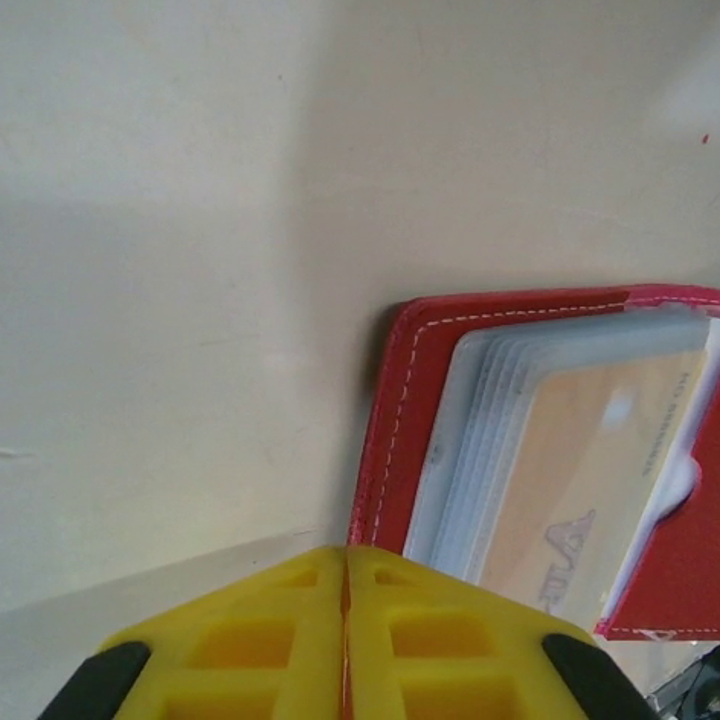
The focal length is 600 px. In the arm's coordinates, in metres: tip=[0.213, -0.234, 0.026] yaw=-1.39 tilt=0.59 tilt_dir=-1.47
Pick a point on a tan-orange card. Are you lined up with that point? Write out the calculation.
Tan-orange card: at (594, 461)
Going straight down, the gripper lands at: (314, 538)
Offset right in the image ≈ 0.052 m
Offset up in the image ≈ 0.003 m
Image right, in the arm's axes = (cos(yaw), sin(yaw)) = (cos(-1.39), sin(-1.39)) = (0.180, -0.984)
Image up, in the arm's axes = (-sin(yaw), cos(yaw)) = (0.984, 0.180)
Move = offset right × image right + offset up × image up = 0.052 × (0.180, -0.984) + 0.003 × (0.984, 0.180) = (0.012, -0.051) m
New position = tip + move = (0.213, -0.234) + (0.012, -0.051) = (0.225, -0.285) m
Length of the move = √(0.012² + (-0.051)²) = 0.052 m
Lined up (within 0.02 m)? 0.052 ≥ 0.02, so no
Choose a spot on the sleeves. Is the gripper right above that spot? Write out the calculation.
Sleeves: at (456, 446)
Going straight down, the gripper lands at: (314, 538)
Offset right in the image ≈ 0.022 m
Offset up in the image ≈ 0.015 m
Image right, in the arm's axes = (cos(yaw), sin(yaw)) = (cos(-1.39), sin(-1.39)) = (0.180, -0.984)
Image up, in the arm's axes = (-sin(yaw), cos(yaw)) = (0.984, 0.180)
Move = offset right × image right + offset up × image up = 0.022 × (0.180, -0.984) + 0.015 × (0.984, 0.180) = (0.019, -0.019) m
New position = tip + move = (0.213, -0.234) + (0.019, -0.019) = (0.232, -0.253) m
Length of the move = √(0.019² + (-0.019)²) = 0.027 m
Lined up (within 0.02 m)? 0.027 ≥ 0.02, so no
